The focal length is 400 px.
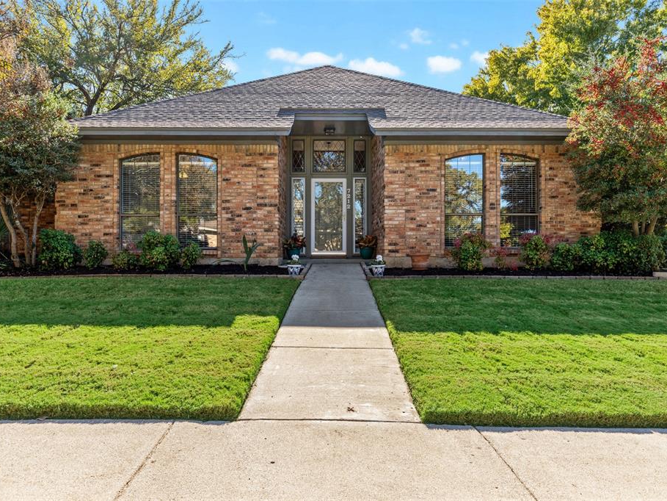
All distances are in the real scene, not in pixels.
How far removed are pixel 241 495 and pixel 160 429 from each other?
97 centimetres

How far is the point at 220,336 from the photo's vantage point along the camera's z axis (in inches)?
175

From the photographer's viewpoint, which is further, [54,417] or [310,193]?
[310,193]

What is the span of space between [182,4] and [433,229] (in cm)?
1696

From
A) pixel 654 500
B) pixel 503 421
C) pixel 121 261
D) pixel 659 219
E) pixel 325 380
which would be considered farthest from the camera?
pixel 659 219

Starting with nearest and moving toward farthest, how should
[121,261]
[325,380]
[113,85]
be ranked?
[325,380] < [121,261] < [113,85]

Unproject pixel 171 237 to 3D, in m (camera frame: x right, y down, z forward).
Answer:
(-3.49, -0.28, 8.64)

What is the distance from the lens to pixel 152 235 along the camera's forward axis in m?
8.57

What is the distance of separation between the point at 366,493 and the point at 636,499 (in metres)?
1.37

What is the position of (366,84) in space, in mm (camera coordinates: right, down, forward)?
(1026, -5158, 12571)

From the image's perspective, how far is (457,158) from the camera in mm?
9642

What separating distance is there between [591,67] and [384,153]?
5111 millimetres

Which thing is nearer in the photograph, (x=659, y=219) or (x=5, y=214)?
(x=5, y=214)

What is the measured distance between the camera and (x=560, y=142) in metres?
9.49

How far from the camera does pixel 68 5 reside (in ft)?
56.5

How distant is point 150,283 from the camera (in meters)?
7.16

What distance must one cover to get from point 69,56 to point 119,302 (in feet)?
55.6

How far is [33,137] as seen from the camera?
811cm

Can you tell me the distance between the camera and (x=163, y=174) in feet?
31.3

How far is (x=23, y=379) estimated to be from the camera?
3332mm

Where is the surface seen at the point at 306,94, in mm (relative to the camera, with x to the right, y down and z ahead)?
(-791, -4532, 11704)

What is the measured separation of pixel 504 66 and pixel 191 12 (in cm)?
1562

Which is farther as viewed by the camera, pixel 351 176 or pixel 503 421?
pixel 351 176
